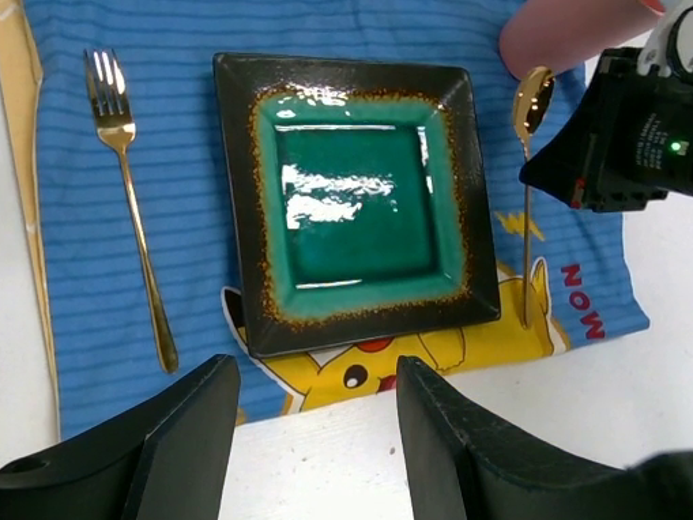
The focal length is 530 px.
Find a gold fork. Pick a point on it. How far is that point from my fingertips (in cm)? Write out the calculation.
Where the fingertips would meet: pixel (313, 365), depth ≈ 14.9 cm
Gold fork: pixel (105, 82), depth ≈ 34.3 cm
Ahead = object depth − fingertip depth = 34.3 − 14.9 = 19.4 cm
Right of the fingertips ≈ -14.3 cm
Down from the fingertips ≈ -16.2 cm
Straight-line distance = √(ahead² + right² + down²) = √(19.4² + (-14.3)² + (-16.2)²) = 29.0 cm
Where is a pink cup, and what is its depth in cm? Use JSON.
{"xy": [580, 14], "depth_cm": 38.5}
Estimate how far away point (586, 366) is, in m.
0.483
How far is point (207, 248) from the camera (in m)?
0.362
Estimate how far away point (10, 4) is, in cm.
33.0
